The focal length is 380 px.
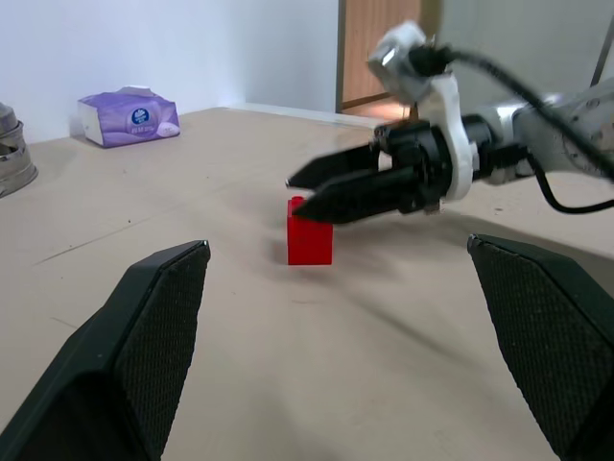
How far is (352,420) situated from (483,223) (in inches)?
8.90

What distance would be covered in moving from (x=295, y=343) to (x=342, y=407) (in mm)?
45

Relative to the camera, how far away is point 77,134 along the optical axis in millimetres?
638

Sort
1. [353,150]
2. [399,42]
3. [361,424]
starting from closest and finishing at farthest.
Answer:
[361,424] → [399,42] → [353,150]

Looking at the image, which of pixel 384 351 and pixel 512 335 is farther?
pixel 384 351

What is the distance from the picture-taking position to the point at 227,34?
0.839 m

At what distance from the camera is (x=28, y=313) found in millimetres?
222

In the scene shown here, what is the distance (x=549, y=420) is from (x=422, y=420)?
0.098 meters

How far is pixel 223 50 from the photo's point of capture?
83.8cm

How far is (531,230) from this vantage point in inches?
12.24

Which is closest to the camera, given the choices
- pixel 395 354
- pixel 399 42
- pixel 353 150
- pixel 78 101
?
pixel 395 354

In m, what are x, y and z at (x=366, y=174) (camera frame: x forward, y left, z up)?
(0.243, -0.038, 0.036)

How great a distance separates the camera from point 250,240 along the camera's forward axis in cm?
29.7

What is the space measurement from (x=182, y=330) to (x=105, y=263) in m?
0.225

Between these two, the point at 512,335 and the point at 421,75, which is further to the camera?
the point at 421,75

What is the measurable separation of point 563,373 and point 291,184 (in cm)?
26.9

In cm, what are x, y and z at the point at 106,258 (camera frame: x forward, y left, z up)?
(27.6, 14.9, -2.1)

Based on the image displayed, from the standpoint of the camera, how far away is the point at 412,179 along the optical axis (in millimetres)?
240

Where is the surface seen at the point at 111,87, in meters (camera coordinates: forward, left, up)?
(0.674, 0.353, 0.255)

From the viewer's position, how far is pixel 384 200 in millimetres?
243

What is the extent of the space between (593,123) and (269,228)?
0.232 meters

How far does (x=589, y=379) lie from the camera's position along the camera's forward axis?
61mm

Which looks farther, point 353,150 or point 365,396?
point 353,150
